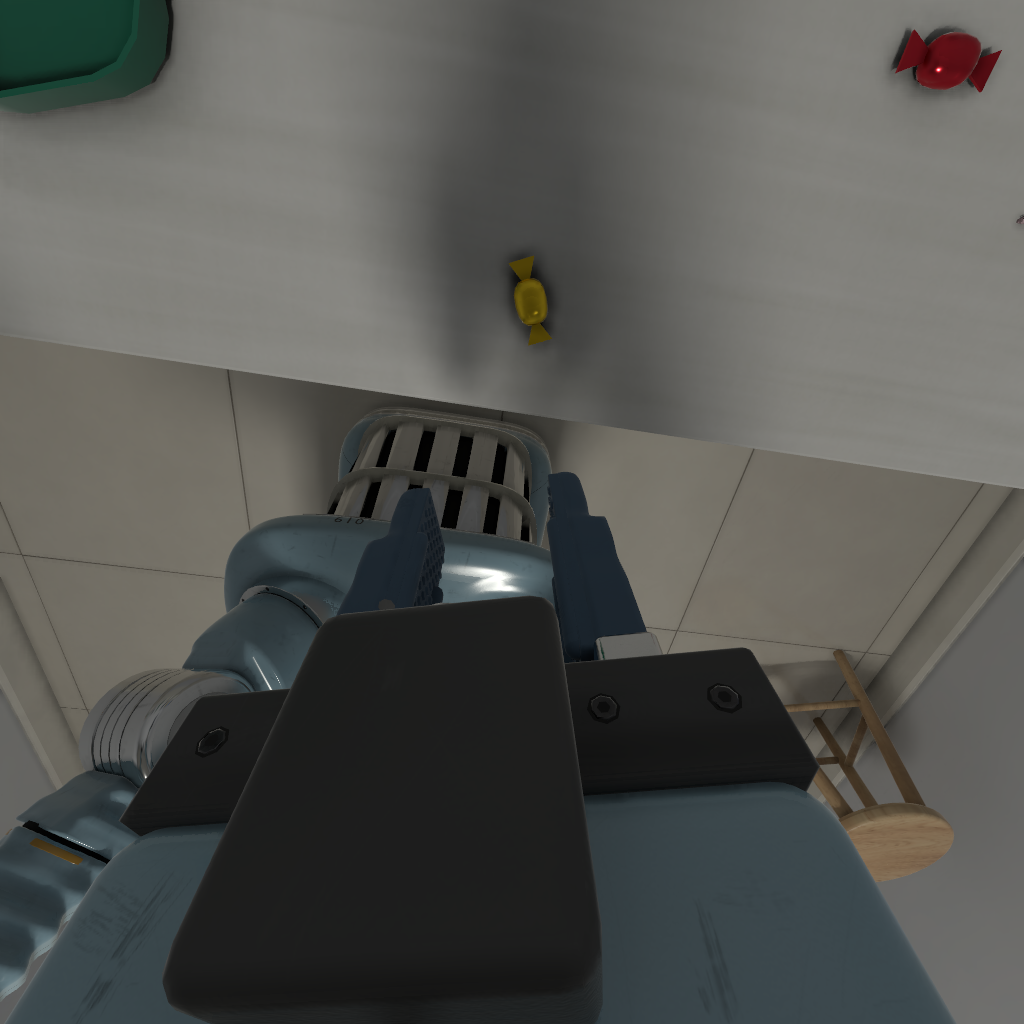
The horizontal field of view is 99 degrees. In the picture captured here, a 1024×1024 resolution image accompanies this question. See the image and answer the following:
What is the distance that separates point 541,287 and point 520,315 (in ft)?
0.049

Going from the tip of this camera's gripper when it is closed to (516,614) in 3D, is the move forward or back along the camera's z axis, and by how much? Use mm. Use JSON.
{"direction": "back", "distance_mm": 105}

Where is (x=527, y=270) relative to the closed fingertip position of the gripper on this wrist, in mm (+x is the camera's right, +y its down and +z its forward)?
(14, -110, 38)

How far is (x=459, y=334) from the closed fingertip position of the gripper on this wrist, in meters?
0.106

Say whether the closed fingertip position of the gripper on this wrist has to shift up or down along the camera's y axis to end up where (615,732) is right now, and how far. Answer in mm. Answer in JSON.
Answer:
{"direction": "down", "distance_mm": 31}

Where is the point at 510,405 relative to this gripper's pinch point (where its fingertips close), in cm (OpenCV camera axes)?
(0.6, -5.7, 7.1)

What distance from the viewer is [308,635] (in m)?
0.523

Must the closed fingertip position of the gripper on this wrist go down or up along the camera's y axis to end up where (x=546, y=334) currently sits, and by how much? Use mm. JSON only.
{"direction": "up", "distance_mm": 86}

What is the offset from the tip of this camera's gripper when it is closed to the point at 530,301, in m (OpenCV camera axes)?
(0.015, -0.096, 0.039)

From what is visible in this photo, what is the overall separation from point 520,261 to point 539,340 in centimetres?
3.4

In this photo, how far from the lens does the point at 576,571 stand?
0.347ft

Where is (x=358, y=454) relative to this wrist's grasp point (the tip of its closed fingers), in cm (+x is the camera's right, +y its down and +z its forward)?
(-29.3, -11.3, 68.7)

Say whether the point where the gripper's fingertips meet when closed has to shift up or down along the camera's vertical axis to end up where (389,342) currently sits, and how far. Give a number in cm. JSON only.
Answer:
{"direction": "up", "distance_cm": 8.5}

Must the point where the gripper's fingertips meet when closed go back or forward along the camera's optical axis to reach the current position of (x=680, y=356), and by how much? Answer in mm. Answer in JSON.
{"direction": "forward", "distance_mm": 61}

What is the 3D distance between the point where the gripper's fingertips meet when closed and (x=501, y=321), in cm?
10.7

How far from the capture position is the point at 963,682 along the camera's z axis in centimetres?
114.2

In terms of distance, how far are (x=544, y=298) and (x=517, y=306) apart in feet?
0.042

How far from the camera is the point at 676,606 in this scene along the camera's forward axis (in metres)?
1.239

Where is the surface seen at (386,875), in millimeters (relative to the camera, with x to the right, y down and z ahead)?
(-9, 27, 33)

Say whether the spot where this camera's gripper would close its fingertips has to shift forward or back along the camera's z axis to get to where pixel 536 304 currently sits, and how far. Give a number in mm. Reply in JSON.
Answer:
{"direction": "forward", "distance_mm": 40}
